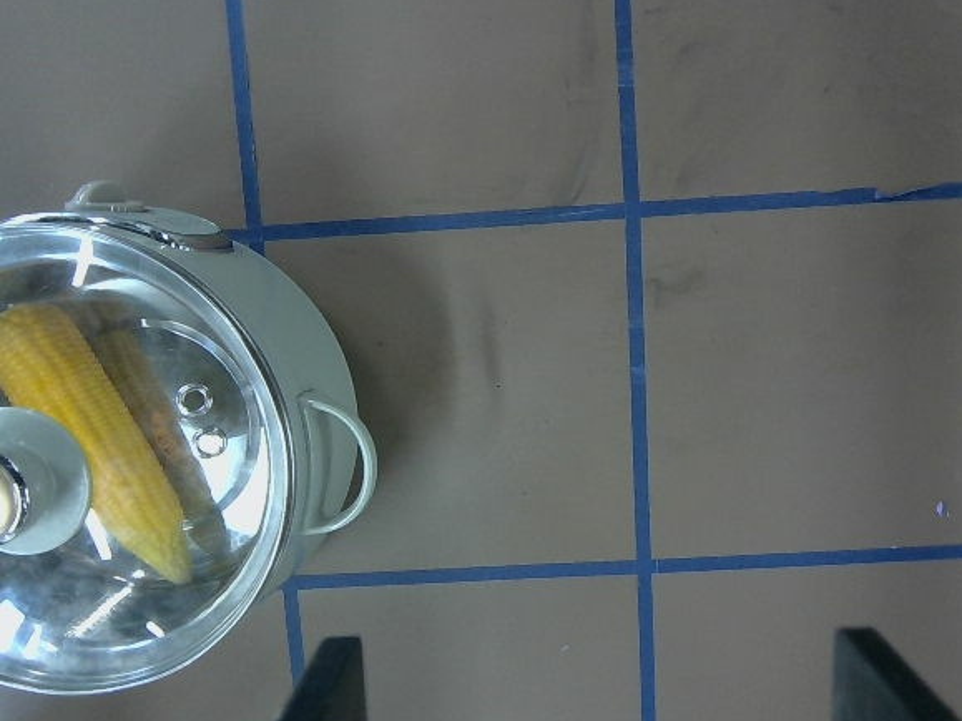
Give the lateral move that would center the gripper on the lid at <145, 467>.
Left: 23.2 cm.
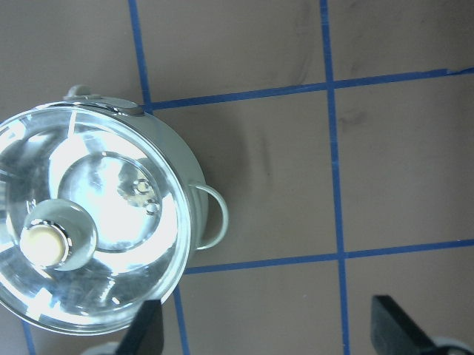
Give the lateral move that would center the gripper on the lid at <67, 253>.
Left: 16.0 cm.
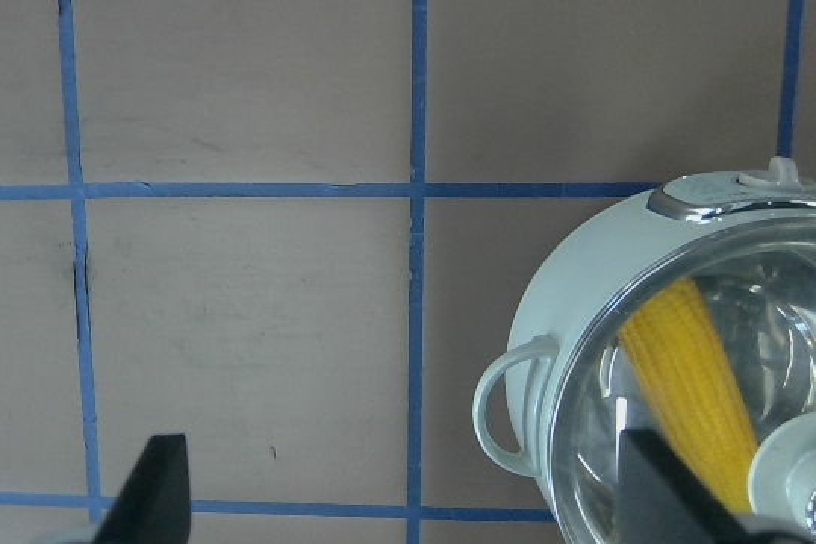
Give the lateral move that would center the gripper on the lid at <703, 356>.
Right: 18.6 cm.
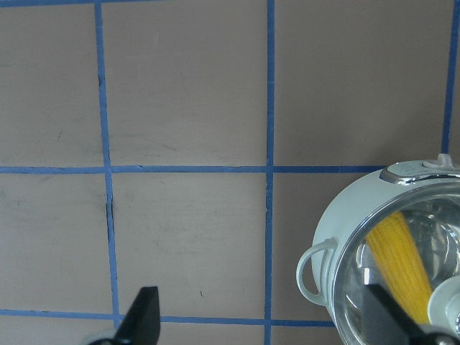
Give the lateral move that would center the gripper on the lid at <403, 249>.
Right: 18.5 cm.
